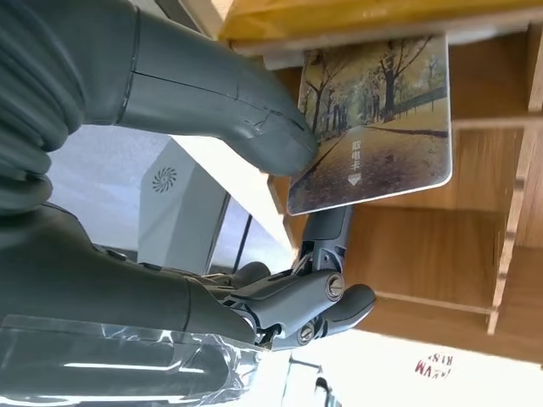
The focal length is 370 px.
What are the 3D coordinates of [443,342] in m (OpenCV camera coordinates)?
(0.101, 0.081, 0.205)

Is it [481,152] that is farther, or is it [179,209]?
[179,209]

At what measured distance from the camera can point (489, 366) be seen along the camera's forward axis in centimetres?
80.3

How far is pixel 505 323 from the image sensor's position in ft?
0.646

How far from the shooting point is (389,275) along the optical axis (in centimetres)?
21.0

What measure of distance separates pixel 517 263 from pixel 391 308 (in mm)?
81

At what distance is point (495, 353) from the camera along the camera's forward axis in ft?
0.631

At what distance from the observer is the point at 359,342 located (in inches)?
30.86

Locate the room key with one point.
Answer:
(376,119)

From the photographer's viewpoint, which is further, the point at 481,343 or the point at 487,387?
the point at 487,387

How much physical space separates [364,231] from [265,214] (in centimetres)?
29.6

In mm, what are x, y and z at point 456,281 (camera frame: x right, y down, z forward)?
(102, 43, 193)

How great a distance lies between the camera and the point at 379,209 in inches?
9.22

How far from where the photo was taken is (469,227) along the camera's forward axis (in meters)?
0.205

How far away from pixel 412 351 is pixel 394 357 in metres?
0.042

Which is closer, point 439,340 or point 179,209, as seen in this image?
point 439,340

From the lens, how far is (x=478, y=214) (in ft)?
0.676

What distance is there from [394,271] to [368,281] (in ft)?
0.052
